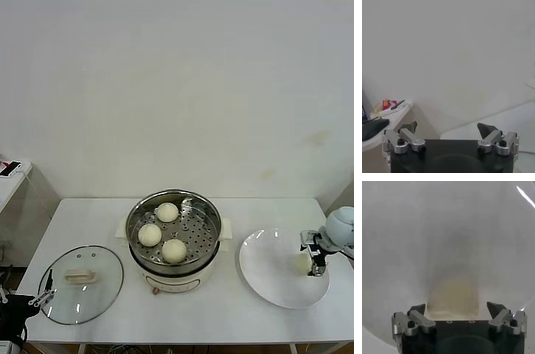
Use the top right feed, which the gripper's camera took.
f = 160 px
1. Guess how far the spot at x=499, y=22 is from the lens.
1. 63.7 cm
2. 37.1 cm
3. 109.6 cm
1
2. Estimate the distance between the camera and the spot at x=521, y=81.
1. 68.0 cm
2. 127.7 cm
1
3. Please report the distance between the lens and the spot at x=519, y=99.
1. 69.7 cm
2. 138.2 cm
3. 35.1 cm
1
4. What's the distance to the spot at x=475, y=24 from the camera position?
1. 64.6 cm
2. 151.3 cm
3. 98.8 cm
1
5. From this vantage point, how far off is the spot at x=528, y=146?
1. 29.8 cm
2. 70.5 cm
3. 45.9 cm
3
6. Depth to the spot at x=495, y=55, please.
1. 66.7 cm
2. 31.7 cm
1
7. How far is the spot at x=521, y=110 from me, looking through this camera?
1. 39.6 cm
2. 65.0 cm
2
